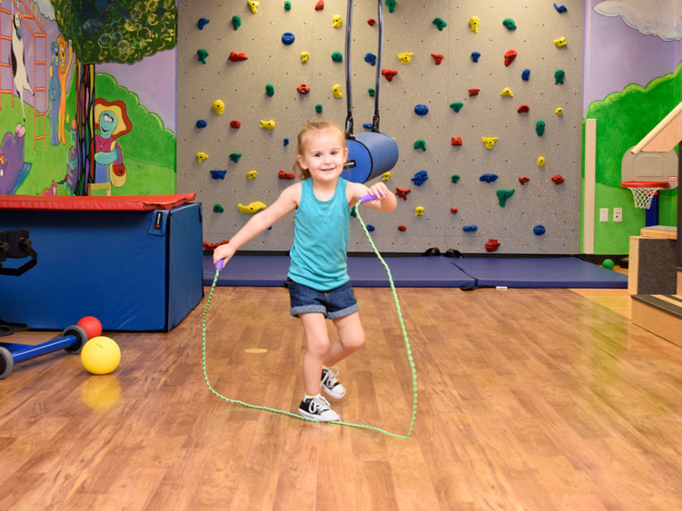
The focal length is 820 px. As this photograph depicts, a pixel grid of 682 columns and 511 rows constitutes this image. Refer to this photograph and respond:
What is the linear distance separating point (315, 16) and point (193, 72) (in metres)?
1.17

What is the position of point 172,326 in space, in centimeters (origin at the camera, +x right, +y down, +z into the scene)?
(-85, 35, 410)

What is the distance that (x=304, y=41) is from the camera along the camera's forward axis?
23.7ft

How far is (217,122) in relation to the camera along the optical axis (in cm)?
729

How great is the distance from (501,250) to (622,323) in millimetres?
3016

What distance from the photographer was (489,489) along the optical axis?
2.11m

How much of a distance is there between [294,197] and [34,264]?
1361 millimetres

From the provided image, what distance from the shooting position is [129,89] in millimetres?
7149

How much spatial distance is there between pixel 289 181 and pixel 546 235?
91.9 inches

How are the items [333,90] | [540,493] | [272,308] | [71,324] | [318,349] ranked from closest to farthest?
[540,493] < [318,349] < [71,324] < [272,308] < [333,90]

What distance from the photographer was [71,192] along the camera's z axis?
21.8ft

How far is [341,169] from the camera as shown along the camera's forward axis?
273cm

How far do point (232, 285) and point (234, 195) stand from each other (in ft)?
5.84

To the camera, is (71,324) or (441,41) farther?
(441,41)

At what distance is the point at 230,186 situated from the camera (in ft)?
24.1

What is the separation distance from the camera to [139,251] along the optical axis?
396cm

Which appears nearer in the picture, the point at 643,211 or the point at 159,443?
the point at 159,443

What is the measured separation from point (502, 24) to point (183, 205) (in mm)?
3978

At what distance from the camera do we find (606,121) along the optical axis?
23.8ft

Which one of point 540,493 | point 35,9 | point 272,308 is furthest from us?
point 35,9

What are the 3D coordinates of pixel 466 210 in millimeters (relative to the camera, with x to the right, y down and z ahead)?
(1111, -403, 7384)

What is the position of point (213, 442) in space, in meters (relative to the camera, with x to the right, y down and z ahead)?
(-0.38, 0.56, 2.44)

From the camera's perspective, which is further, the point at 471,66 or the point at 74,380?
the point at 471,66
